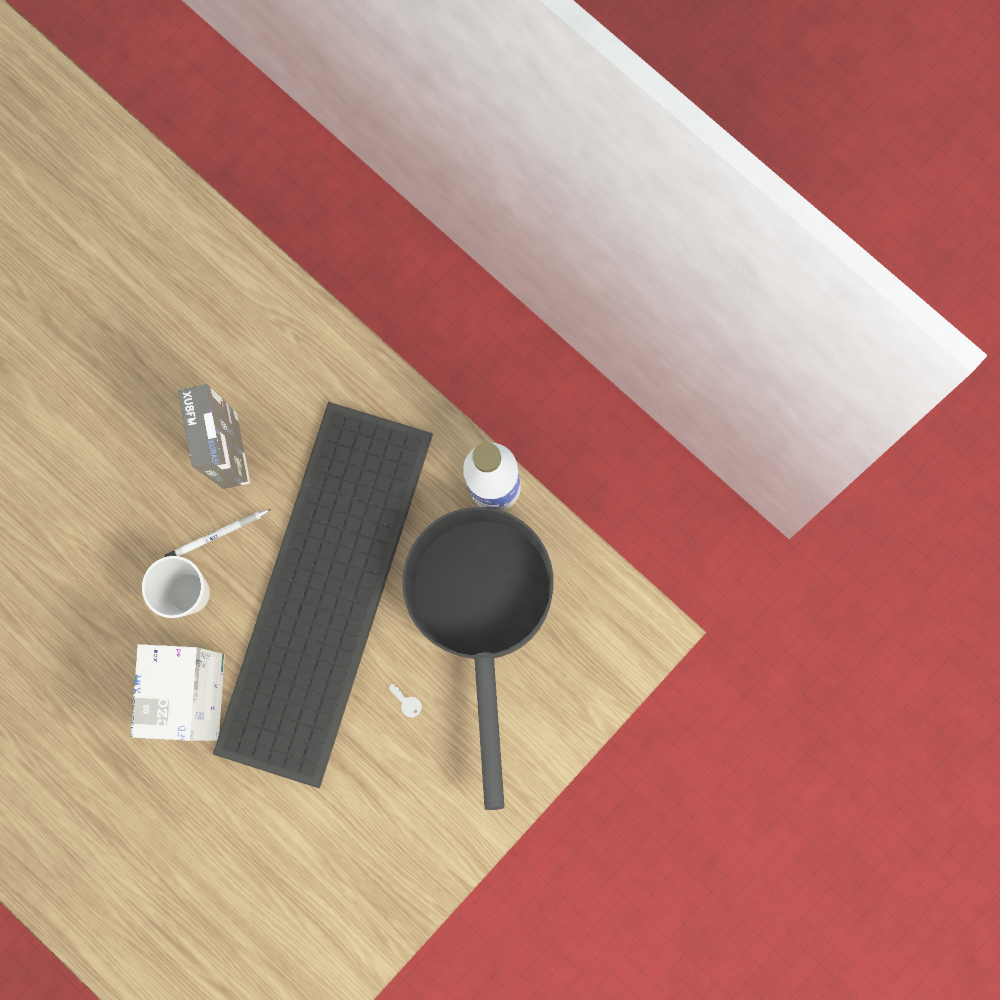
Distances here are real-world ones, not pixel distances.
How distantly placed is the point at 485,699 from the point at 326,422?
39.1cm

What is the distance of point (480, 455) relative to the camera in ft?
6.228

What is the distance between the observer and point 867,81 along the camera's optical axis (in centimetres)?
291.4

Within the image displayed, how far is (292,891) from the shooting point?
207.3cm

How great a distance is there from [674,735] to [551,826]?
0.236 m

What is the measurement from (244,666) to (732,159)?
873mm

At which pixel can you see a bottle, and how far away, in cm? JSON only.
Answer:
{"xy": [492, 476], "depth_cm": 194.1}

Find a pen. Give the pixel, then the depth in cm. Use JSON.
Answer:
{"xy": [217, 533], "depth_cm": 212.3}

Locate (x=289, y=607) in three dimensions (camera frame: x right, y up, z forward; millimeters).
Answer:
(-245, -125, 2100)

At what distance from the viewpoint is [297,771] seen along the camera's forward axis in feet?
6.805

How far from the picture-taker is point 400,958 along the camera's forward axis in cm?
205.9

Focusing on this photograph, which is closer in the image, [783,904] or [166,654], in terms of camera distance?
[166,654]

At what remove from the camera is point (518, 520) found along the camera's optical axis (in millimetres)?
2025

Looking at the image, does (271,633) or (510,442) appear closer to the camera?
(271,633)

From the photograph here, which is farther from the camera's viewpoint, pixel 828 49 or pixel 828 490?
pixel 828 49

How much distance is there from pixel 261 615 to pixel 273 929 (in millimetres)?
360

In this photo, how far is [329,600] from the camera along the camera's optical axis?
2.099m

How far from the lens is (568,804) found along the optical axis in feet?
9.117

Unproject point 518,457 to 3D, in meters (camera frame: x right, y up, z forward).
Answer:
(0.029, 0.067, 2.854)
